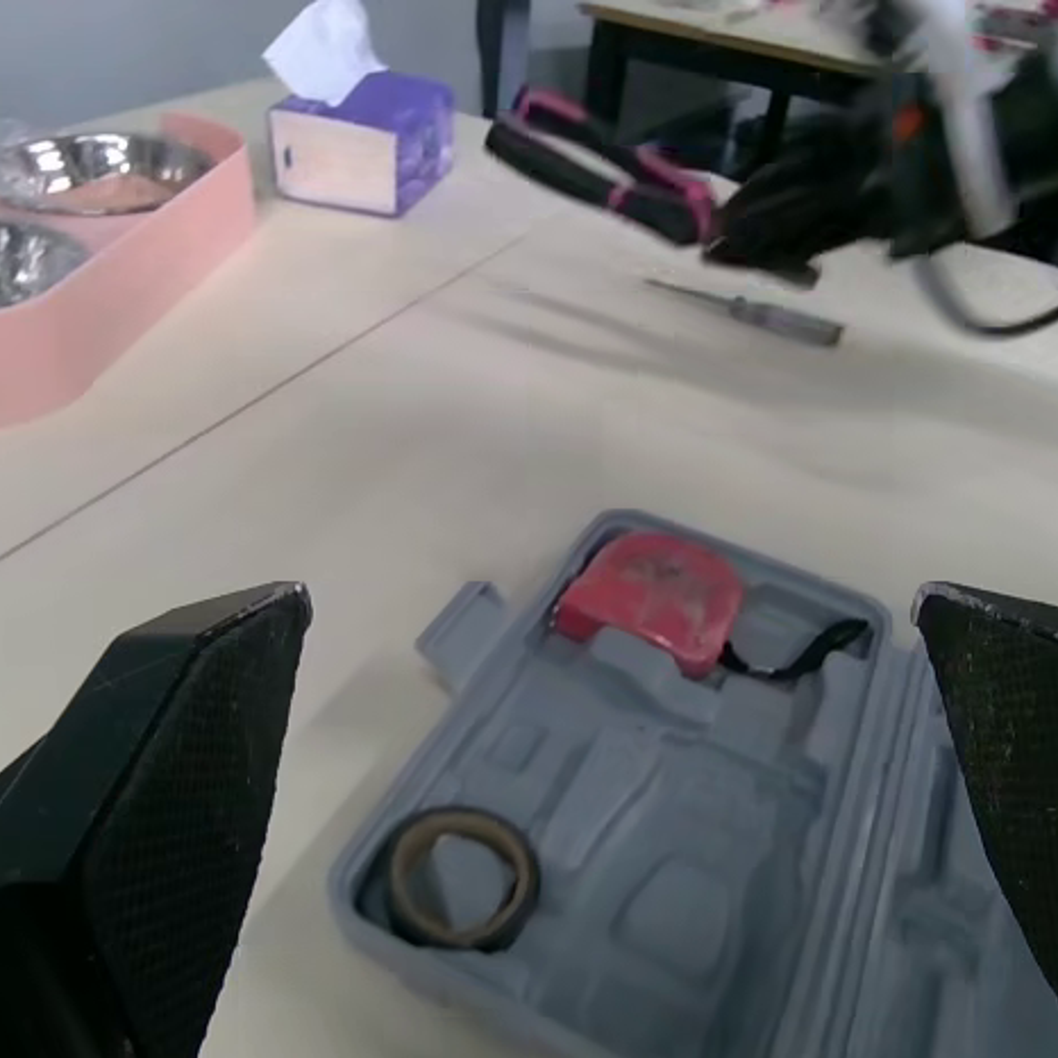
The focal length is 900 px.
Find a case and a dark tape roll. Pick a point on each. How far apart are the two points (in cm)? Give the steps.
Case: pixel (773, 909), depth ≈ 24.9 cm
Dark tape roll: pixel (421, 829), depth ≈ 25.3 cm
Offset across the image ≈ 10.1 cm
Depth offset = 25.3 − 24.9 = 0.4 cm
Straight-line distance = √(offset across the image² + depth offset²) = √(10.1² + 0.4²) = 10.1 cm
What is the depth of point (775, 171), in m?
0.374
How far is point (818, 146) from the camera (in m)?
0.362
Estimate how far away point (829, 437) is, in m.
0.463
